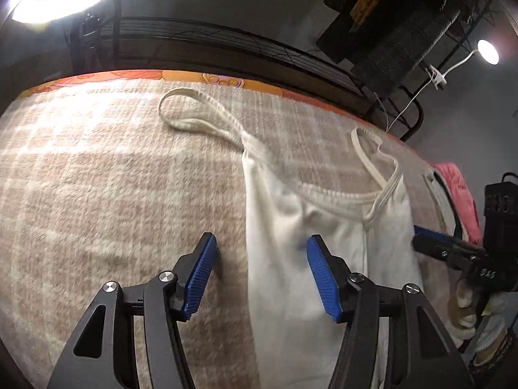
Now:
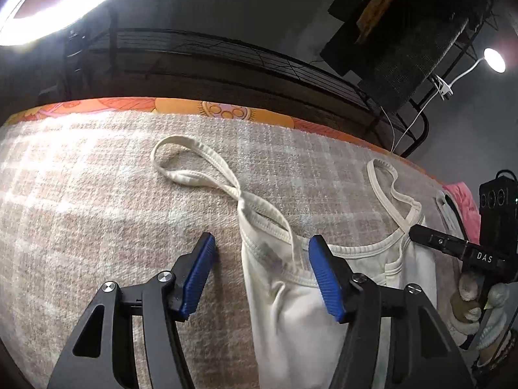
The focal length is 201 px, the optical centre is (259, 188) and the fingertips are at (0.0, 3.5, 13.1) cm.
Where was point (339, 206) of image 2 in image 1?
[321, 159]
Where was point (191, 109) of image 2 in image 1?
[193, 78]
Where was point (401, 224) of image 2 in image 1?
[382, 183]
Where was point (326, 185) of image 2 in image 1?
[309, 141]
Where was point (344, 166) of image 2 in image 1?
[328, 129]
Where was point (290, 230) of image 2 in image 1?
[274, 166]
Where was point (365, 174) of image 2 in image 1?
[349, 139]
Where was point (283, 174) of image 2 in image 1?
[270, 128]
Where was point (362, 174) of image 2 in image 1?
[346, 138]
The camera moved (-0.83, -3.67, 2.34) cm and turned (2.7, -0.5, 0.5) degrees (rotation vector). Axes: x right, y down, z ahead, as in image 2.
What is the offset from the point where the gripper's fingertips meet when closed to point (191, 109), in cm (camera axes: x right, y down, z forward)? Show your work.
Match in image 1: (193, 78)
Lens distortion: too large to triangulate
Depth by eye ≈ 17.2 cm
Right of the camera ≈ -6.4 cm
Down from the camera ≈ -7.5 cm
From the fingertips = (right, down, depth) - fingertips = (-6.4, -7.5, 17.2) - (0.0, 3.5, 13.1) = (-6.4, -11.0, 4.1) cm
Is that point where the fingertips would close? no
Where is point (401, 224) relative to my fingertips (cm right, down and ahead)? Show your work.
Match in image 1: (382, 183)
Lens distortion: too large to triangulate
Depth by eye ≈ 17.8 cm
Right of the camera ≈ 15.7 cm
Down from the camera ≈ 3.9 cm
From the fingertips = (right, down, depth) - fingertips = (15.7, 3.9, 17.8) - (0.0, 3.5, 13.1) = (15.7, 0.4, 4.7) cm
Is that point where the fingertips would close? no
